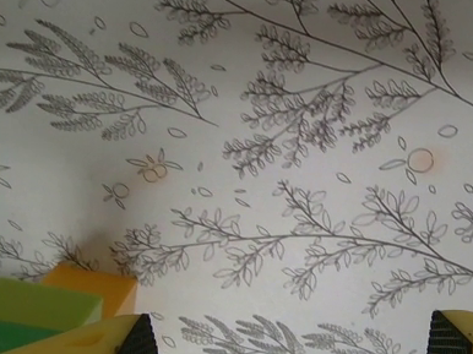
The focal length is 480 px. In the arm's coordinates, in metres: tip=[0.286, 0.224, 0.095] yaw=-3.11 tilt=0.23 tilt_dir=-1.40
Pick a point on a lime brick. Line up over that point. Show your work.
Lime brick: pixel (22, 303)
Spot straight below the gripper: (296, 203)
Gap right in the image ≈ -0.080 m
Gap up in the image ≈ -0.016 m
Image right, in the arm's axes = (cos(yaw), sin(yaw)) = (cos(-3.11), sin(-3.11)) = (-1.000, -0.032)
Image up, in the arm's axes = (-sin(yaw), cos(yaw)) = (0.032, -1.000)
Move = gap right × image right + gap up × image up = -0.080 × (-1.000, -0.032) + (-0.016) × (0.032, -1.000) = (0.079, 0.019) m
New position = tip + move = (0.286, 0.224) + (0.079, 0.019) = (0.365, 0.243) m
Length of the move = √(0.079² + 0.019²) = 0.081 m
Already lined up (within 0.02 m)? 0.081 ≥ 0.02, so no
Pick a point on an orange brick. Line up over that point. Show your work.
Orange brick: pixel (115, 288)
Spot straight below the gripper: (296, 203)
Gap right in the image ≈ -0.067 m
Gap up in the image ≈ -0.031 m
Image right, in the arm's axes = (cos(yaw), sin(yaw)) = (cos(-3.11), sin(-3.11)) = (-1.000, -0.032)
Image up, in the arm's axes = (-sin(yaw), cos(yaw)) = (0.032, -1.000)
Move = gap right × image right + gap up × image up = -0.067 × (-1.000, -0.032) + (-0.031) × (0.032, -1.000) = (0.066, 0.033) m
New position = tip + move = (0.286, 0.224) + (0.066, 0.033) = (0.352, 0.257) m
Length of the move = √(0.066² + 0.033²) = 0.074 m
Already lined up (within 0.02 m)? 0.074 ≥ 0.02, so no
